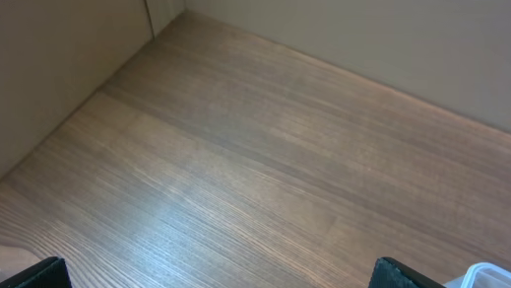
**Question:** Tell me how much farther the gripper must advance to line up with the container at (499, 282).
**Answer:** 0.168 meters

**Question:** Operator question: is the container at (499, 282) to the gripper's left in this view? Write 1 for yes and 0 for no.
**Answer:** 0

